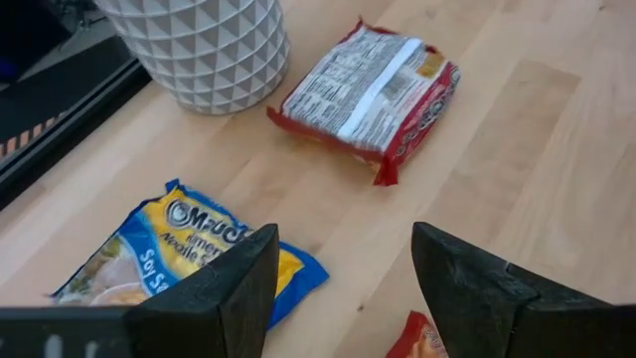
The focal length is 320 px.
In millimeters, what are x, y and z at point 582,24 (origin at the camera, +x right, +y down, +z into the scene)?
(240, -145, 292)

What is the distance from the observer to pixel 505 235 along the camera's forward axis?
0.214 m

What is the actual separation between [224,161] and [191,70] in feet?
0.249

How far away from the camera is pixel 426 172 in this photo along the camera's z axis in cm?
24.3

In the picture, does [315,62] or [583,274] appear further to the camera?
[315,62]

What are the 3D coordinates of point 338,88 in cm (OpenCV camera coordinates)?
(1.4, -7.3, 25.1)

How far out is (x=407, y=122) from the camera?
229 millimetres

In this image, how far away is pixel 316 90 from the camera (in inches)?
9.89

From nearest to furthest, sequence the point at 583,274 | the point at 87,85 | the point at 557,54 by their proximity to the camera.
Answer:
1. the point at 583,274
2. the point at 557,54
3. the point at 87,85

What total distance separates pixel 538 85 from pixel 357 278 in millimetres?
222

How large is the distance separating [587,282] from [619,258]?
27 mm

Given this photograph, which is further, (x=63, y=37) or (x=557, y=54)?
(x=63, y=37)

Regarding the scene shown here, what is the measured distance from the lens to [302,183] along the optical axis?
253 mm

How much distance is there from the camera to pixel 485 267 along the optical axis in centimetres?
7.1

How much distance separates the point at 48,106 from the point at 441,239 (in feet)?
7.083

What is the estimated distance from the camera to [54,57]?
1838mm

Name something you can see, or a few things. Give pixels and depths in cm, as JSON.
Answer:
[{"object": "plant pot", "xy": [199, 45], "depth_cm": 22.6}, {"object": "yellow-and-blue packet", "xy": [170, 253], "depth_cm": 20.9}]

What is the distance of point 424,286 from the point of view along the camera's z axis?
0.096 m
